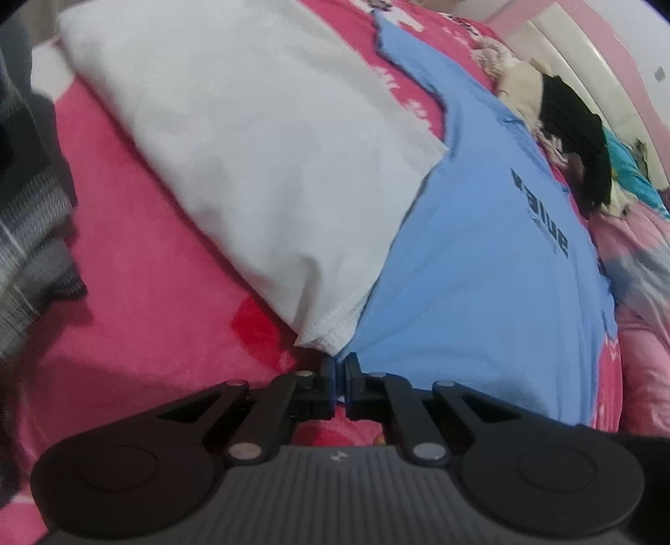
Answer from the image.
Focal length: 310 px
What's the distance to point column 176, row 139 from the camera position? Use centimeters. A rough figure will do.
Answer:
14
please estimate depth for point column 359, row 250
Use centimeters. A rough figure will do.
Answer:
18
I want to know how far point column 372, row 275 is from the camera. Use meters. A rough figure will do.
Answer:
0.18
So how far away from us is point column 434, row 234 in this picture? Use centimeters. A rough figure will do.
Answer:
24
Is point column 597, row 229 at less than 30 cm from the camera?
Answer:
Nope
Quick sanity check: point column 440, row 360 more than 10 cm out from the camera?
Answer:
Yep
